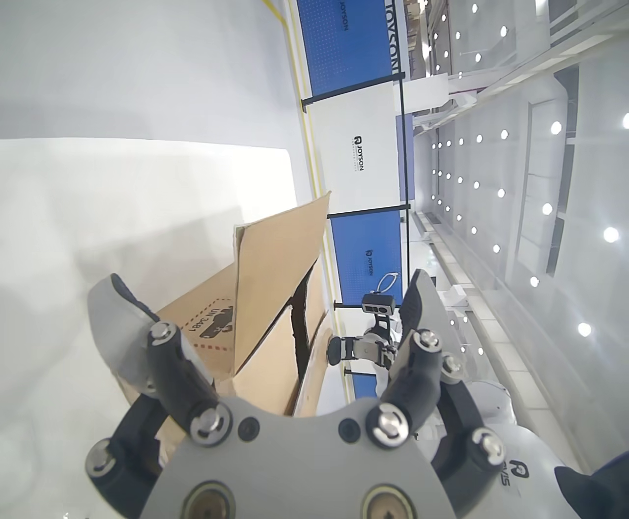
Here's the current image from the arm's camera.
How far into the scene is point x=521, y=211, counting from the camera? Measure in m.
Approx. 4.75 m
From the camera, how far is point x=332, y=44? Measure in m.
Approx. 2.42 m
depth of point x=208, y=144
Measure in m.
Approx. 0.39 m
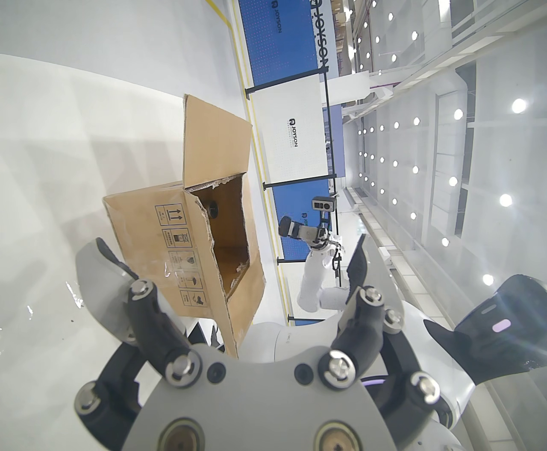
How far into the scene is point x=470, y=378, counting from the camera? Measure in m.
Approx. 0.40 m
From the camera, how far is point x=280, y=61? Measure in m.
Approx. 2.65 m
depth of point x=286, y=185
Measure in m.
Approx. 3.32 m
